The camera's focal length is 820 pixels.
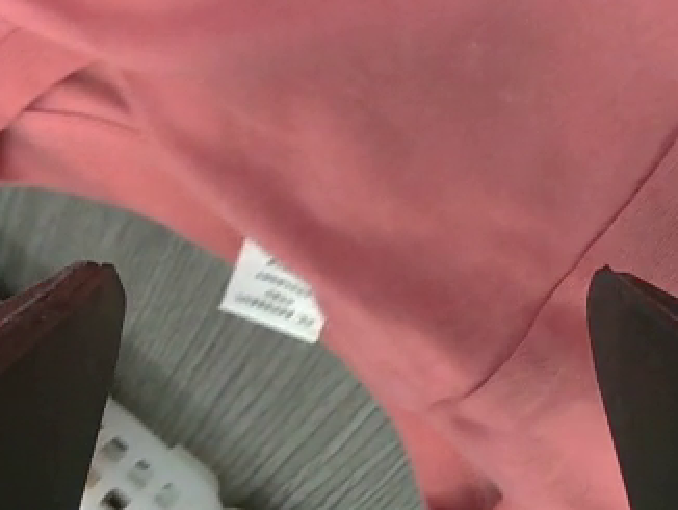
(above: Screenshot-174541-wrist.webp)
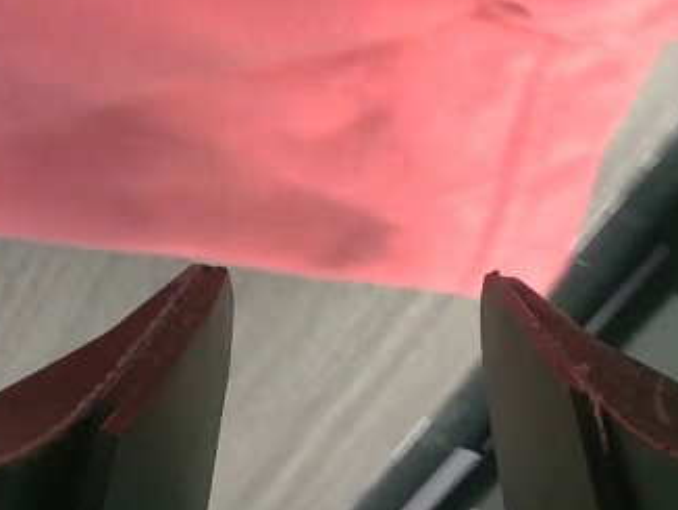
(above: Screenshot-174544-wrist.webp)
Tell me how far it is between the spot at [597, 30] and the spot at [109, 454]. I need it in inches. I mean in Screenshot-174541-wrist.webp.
Approx. 7.1 inches.
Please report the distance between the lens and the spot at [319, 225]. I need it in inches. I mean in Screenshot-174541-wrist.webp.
Approx. 7.4 inches.
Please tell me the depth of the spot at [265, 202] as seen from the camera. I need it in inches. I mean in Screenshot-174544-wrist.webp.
Approx. 6.5 inches.
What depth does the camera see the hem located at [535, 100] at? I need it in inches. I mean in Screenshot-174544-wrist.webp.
Approx. 6.5 inches.
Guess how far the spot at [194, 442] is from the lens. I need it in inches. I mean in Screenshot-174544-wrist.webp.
Approx. 4.9 inches.
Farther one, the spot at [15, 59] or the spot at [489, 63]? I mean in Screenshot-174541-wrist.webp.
The spot at [15, 59].
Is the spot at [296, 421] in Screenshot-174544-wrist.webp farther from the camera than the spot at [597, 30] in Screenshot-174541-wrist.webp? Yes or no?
Yes.
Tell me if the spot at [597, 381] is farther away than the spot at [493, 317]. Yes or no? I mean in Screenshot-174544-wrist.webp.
No.
